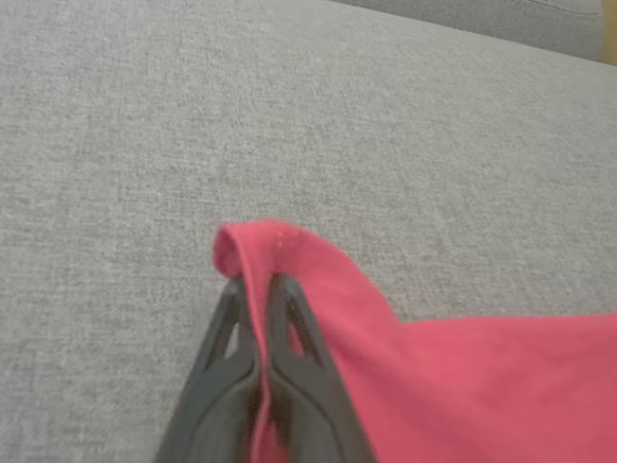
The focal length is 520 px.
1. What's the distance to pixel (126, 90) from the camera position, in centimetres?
16.2
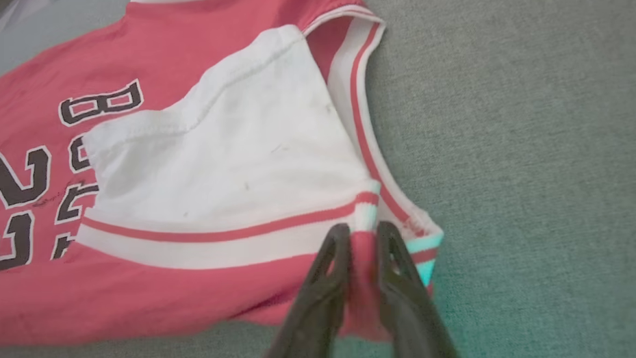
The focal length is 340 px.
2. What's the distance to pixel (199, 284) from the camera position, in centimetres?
13.6
